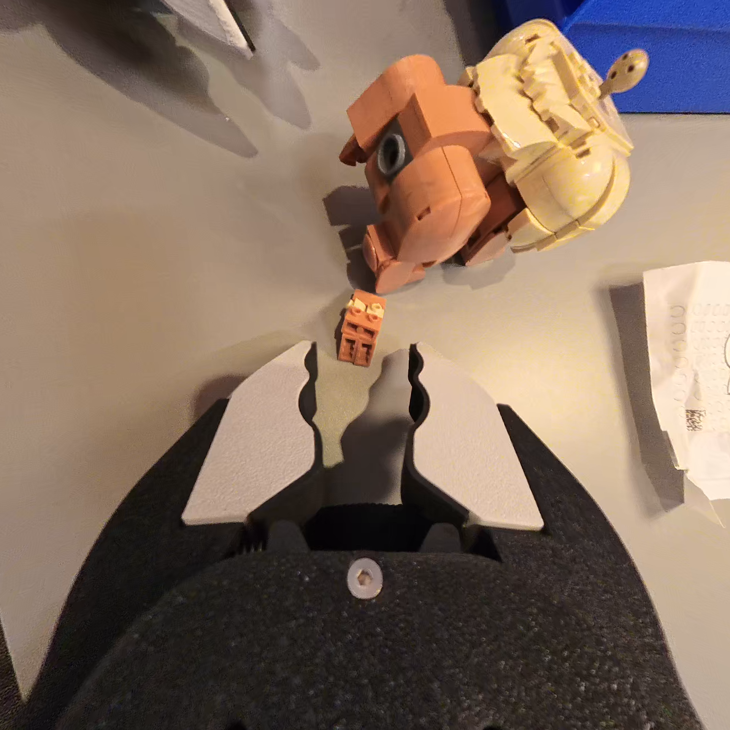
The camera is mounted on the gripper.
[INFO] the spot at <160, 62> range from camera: 16 centimeters.
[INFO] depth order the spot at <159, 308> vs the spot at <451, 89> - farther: The spot at <159, 308>.
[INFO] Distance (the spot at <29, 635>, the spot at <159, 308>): 13 centimeters.
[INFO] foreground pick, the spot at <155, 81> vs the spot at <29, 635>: The spot at <29, 635>.
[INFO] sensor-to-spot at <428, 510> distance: 7 centimeters.
